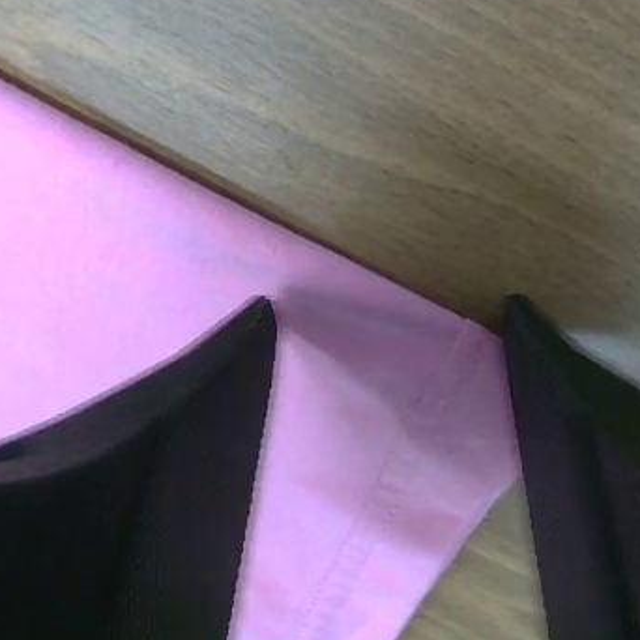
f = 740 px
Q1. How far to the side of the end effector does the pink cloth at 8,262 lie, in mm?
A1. Left 88 millimeters

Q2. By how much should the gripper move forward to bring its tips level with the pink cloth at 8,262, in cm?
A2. Approx. 2.0 centimeters

